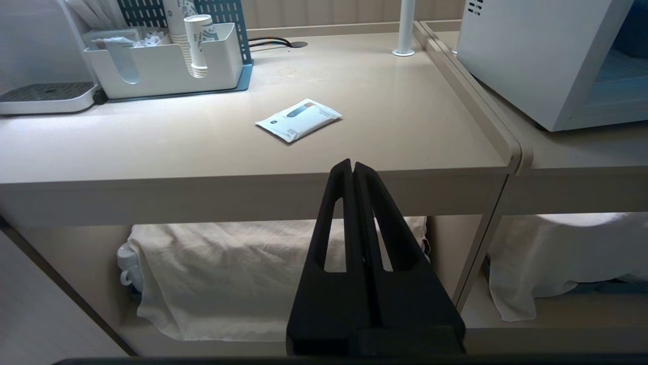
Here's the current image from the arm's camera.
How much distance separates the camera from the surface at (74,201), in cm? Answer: 51.1 cm
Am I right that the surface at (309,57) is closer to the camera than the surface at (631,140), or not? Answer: No
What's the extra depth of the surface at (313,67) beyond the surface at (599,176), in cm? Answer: 31.8 cm
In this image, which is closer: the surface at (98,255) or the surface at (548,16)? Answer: The surface at (548,16)
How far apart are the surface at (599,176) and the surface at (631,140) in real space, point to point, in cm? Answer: 9.7 cm
